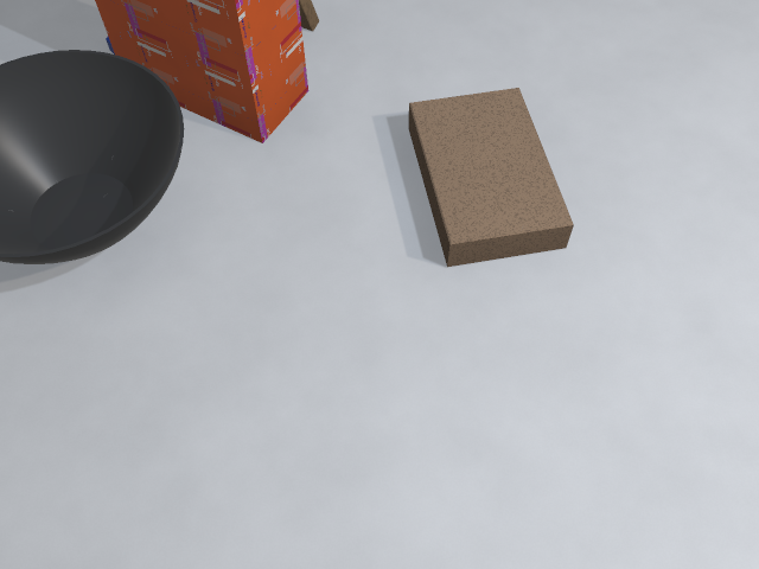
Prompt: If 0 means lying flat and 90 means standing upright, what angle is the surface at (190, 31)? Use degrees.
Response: 90

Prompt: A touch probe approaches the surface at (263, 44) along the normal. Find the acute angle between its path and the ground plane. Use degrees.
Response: 0

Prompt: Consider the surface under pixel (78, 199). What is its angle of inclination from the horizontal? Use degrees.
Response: 0

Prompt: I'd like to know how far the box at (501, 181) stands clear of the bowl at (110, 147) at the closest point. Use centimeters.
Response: 13.7

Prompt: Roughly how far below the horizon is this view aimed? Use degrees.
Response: 58

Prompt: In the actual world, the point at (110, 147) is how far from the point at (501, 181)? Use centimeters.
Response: 23.3

